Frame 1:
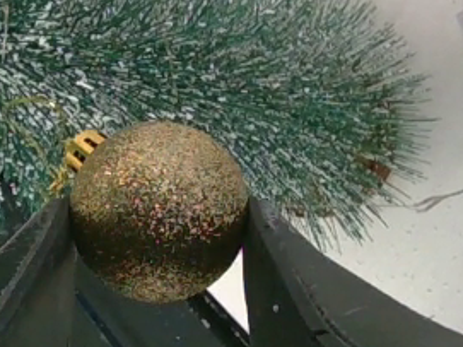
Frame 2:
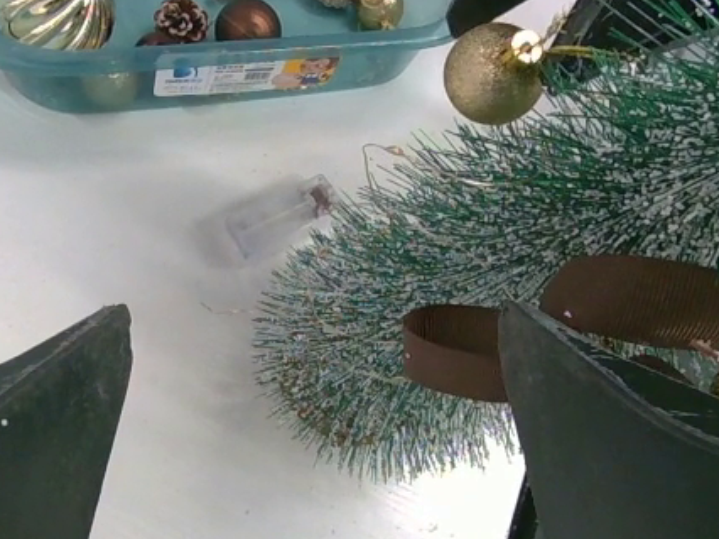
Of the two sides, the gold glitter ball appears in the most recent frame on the right.
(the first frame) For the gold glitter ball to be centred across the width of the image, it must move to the right.
